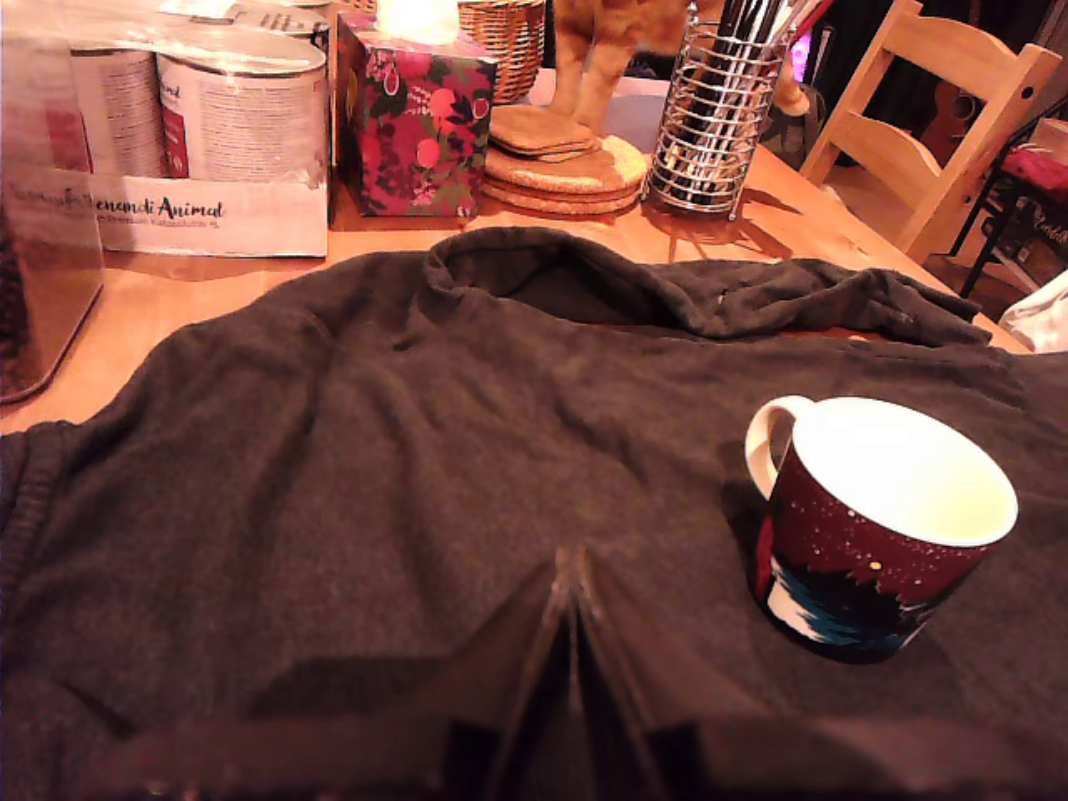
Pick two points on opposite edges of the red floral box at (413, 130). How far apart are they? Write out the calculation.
True span ≈ 12.2 cm
Endpoints: (411, 215), (417, 44)
Span in the image = √((417 - 411)² + (215 - 44)²) = 171 px
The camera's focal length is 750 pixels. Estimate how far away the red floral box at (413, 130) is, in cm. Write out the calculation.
Depth = focal length × true span / span in the image = 750 × 12.2 / 171 = 53.5 cm
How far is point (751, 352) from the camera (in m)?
0.48
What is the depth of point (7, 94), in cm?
31.0
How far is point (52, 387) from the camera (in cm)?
36.8
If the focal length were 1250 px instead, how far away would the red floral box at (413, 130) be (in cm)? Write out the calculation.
Depth = focal length × true span / span in the image = 1250 × 12.2 / 171 = 89.2 cm
